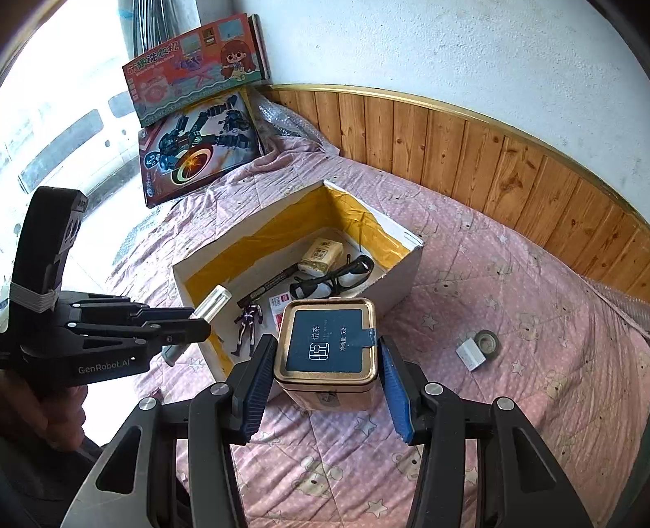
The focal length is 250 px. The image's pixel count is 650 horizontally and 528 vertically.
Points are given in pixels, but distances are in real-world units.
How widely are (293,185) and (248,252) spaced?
293mm

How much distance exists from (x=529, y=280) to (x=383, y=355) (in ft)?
1.56

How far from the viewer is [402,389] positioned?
0.08 meters

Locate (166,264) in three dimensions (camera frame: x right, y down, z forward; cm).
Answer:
(-38.2, -0.4, 52.4)

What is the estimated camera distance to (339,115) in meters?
0.65

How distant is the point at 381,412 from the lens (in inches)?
11.44

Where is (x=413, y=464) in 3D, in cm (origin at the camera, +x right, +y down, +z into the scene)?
(11.4, 25.6, 23.4)

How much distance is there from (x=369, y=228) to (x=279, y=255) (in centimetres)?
17.8

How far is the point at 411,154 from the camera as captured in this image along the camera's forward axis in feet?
1.89

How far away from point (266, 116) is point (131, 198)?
611 mm

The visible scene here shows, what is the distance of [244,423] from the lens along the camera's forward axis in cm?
6.6

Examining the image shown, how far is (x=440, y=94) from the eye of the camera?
0.42m

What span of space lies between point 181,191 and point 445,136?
2.513 feet

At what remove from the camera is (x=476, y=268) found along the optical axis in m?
0.42

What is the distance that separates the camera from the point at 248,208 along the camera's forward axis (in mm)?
614

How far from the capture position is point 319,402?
0.386 ft

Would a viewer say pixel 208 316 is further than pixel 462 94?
No

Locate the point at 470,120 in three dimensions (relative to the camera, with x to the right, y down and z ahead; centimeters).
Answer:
(30.3, -30.7, 40.5)

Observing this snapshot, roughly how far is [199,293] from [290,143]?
1.917ft

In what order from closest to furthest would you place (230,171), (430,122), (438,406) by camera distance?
(438,406) < (430,122) < (230,171)

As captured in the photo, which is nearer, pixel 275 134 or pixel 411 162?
pixel 411 162

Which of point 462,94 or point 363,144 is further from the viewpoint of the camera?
point 363,144

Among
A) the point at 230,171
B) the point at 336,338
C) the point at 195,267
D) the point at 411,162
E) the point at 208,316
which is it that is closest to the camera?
the point at 336,338
